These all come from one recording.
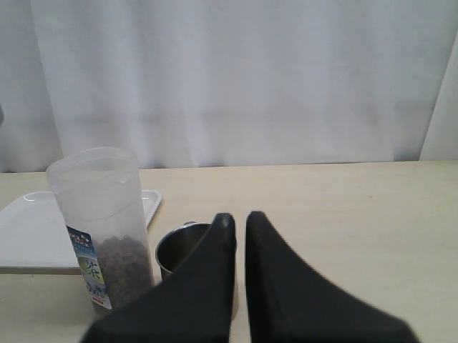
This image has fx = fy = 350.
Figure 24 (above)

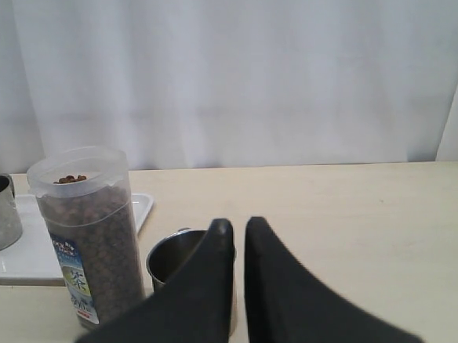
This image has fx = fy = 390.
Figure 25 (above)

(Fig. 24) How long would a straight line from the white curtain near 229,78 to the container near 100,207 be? 15.8 inches
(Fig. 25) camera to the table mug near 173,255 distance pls 15.7 inches
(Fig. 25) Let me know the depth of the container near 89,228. 13.0 inches
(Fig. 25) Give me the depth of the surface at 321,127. 27.1 inches
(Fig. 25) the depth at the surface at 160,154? 29.0 inches
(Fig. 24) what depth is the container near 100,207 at 12.7 inches
